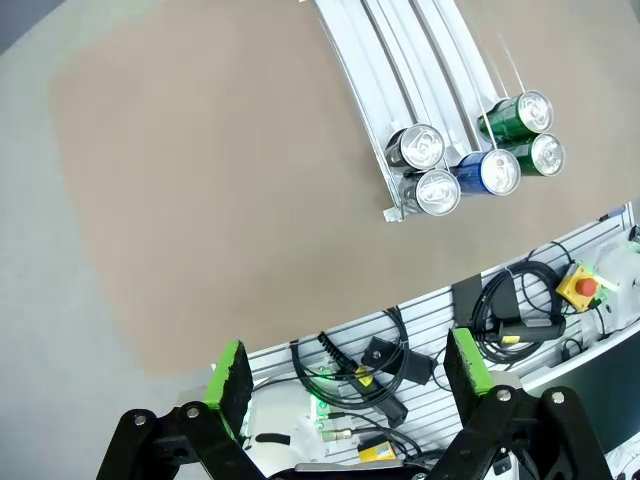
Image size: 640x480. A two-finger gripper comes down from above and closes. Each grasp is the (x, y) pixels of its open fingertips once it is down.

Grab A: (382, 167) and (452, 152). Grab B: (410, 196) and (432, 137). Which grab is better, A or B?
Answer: A

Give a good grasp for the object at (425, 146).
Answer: [[392, 177], [450, 156]]

